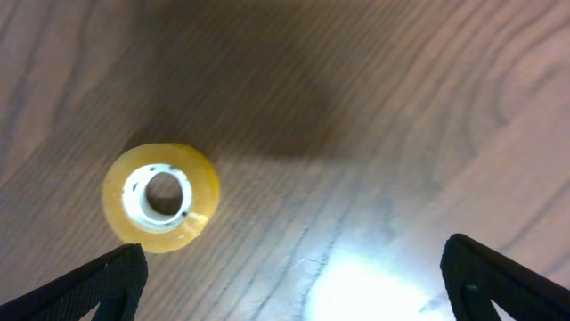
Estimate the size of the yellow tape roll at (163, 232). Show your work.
Actual size ≈ 5.7 cm
Opposite edges: (102, 198), (218, 198)
Apparent size = 218 − 102 = 116 px
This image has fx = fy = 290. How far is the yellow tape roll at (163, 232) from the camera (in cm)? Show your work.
Depth = focal length × actual size / apparent size = 290 × 5.7 / 116 = 14.2 cm
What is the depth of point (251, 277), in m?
0.164
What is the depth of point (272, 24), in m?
0.155
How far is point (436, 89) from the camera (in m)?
0.157
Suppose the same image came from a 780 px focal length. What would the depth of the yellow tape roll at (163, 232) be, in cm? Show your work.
Depth = focal length × actual size / apparent size = 780 × 5.7 / 116 = 38.3 cm
